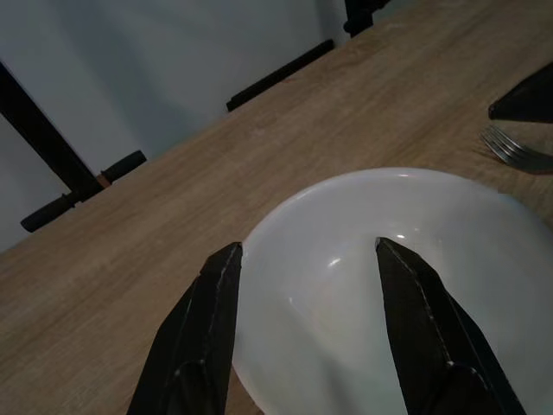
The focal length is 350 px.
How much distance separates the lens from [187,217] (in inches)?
11.82

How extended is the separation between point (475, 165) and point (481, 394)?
234 millimetres

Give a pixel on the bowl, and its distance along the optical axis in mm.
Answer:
[339, 298], 198 mm

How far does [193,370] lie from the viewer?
0.064m

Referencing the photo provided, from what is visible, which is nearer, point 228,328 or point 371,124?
point 228,328

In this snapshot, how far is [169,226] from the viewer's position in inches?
11.69

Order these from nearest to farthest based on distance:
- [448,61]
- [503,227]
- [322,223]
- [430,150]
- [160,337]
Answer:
[160,337] → [503,227] → [322,223] → [430,150] → [448,61]

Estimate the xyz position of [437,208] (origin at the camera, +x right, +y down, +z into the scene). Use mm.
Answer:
(87, 3, 194)

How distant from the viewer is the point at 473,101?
31.4cm

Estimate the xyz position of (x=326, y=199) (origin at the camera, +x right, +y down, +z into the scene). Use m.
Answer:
(0.027, -0.003, 0.211)

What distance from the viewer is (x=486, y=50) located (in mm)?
374

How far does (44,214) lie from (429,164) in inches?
26.54

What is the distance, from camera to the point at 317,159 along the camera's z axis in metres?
0.314

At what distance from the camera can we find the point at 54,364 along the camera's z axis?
0.731ft

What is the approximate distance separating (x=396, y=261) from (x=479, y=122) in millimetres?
254

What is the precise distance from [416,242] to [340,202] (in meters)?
0.049

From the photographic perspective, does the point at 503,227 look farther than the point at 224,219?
No

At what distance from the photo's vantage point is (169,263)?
265mm
